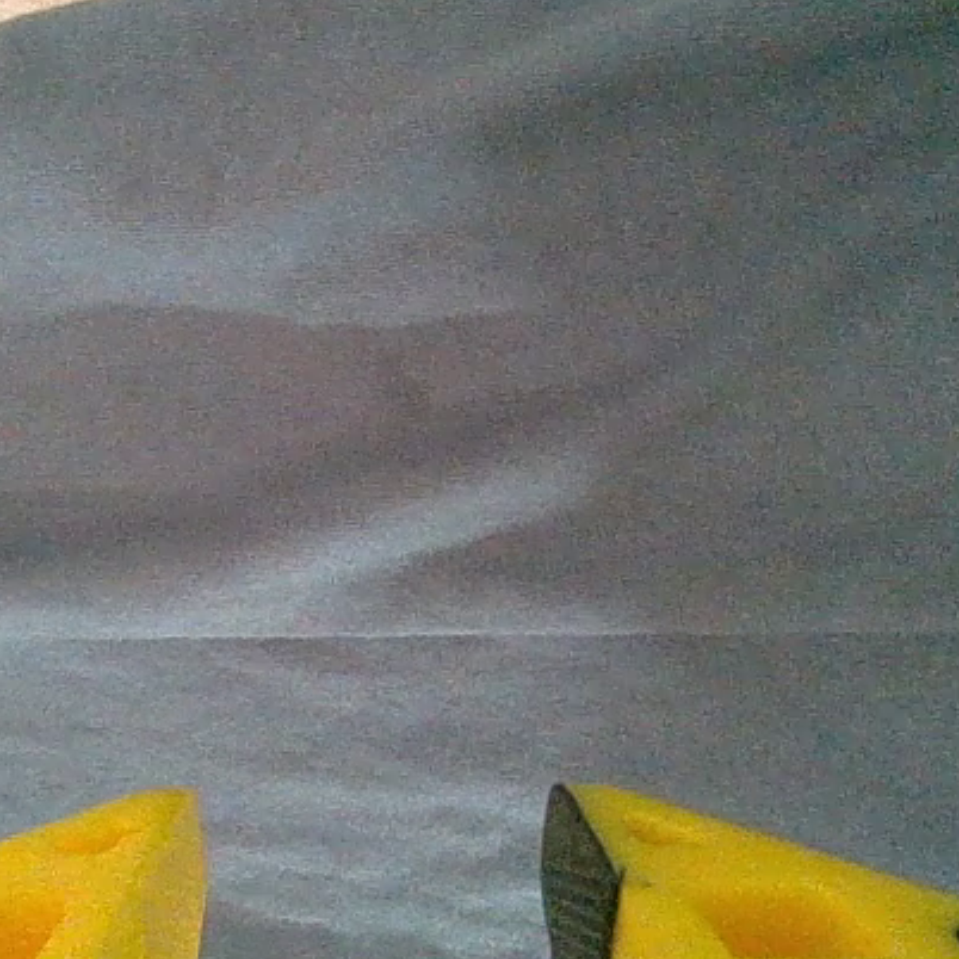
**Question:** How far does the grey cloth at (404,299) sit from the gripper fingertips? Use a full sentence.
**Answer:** Measured from the fingertips, the grey cloth at (404,299) is 0.102 metres away.

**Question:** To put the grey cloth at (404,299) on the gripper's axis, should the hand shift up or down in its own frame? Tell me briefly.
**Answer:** Move the gripper up.

